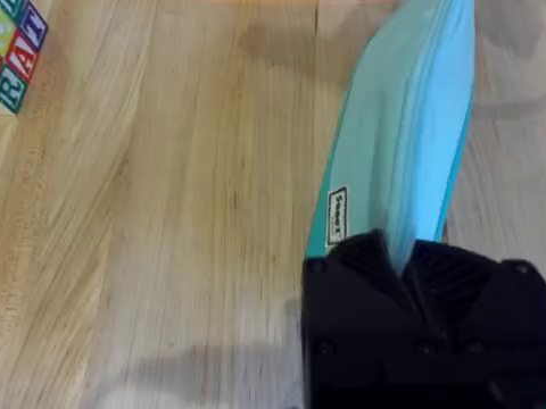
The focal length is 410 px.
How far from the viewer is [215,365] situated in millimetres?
254

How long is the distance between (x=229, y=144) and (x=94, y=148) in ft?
0.326

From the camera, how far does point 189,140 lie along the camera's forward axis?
313mm

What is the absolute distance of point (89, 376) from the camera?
25.7 cm

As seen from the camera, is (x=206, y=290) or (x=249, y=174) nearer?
(x=206, y=290)

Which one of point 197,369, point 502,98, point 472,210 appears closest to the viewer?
point 197,369

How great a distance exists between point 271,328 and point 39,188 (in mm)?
195

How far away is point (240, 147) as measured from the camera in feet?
1.009

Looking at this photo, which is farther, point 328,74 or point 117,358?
point 328,74

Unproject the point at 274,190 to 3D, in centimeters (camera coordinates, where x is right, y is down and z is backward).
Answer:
(0.1, -1.0, -29.3)

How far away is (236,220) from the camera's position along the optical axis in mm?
287

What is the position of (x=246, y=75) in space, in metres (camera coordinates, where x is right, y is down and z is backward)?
(-0.021, -0.102, -0.331)

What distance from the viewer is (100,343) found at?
0.865 ft

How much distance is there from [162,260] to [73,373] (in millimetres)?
83

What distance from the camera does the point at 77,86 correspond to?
338 mm

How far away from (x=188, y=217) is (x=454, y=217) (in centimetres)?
18.2

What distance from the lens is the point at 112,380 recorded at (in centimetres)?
25.5

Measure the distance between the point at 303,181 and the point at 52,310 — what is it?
184 millimetres

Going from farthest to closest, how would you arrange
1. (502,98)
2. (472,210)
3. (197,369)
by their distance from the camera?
(502,98)
(472,210)
(197,369)

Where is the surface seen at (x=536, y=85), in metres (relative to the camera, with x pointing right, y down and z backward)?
(0.203, -0.092, -0.309)

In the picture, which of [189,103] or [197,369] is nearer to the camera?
[197,369]

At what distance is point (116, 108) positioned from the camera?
0.328 metres

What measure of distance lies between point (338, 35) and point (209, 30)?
0.107 meters
